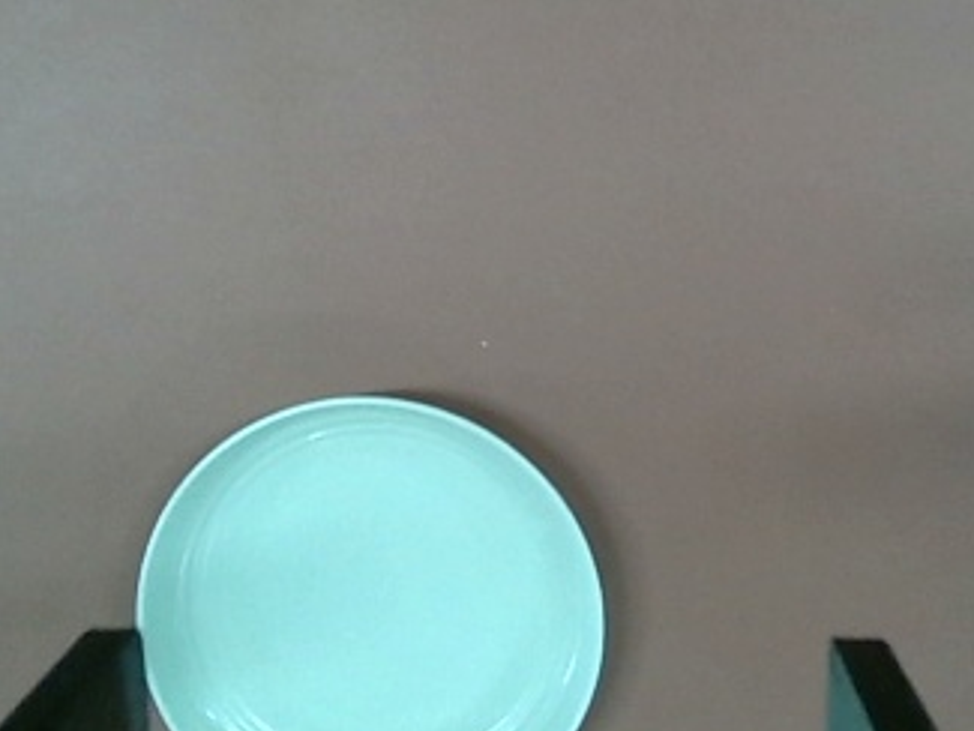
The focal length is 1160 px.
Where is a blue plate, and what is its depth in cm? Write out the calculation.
Location: (376, 618)
Opposite edges: (139, 621), (600, 621)
Size in the image = 600 - 139 = 461 px
Actual size ≈ 19.9 cm
Depth = focal length * actual size / size in the image = 1160 * 19.9 / 461 = 50.1 cm
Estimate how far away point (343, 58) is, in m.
0.49
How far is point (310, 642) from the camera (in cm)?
51.4
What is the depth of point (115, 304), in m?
0.51
